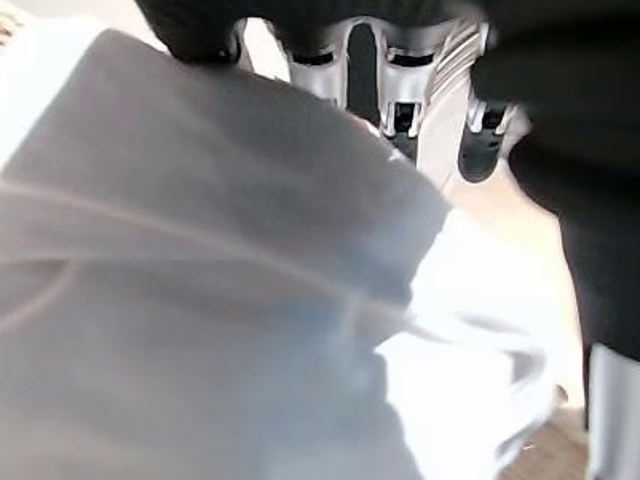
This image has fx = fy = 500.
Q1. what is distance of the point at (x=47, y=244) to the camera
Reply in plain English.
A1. From the viewpoint of this photo, the point at (x=47, y=244) is 112 millimetres away.

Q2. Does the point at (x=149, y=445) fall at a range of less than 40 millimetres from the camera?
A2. no

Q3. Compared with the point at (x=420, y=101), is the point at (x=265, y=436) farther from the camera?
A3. no

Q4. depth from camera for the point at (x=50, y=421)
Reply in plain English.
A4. Relative to the camera, the point at (x=50, y=421) sits at a depth of 103 millimetres.

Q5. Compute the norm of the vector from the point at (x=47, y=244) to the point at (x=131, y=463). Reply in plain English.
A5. The distance of the point at (x=47, y=244) from the point at (x=131, y=463) is about 51 millimetres.

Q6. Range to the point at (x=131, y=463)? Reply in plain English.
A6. The z-distance from the camera to the point at (x=131, y=463) is 100 millimetres.

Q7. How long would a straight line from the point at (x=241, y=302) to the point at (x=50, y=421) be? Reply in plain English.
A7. The distance separating the point at (x=241, y=302) and the point at (x=50, y=421) is roughly 47 millimetres.

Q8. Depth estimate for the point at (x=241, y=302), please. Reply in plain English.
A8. From where the picture was taken, the point at (x=241, y=302) is about 111 millimetres away.

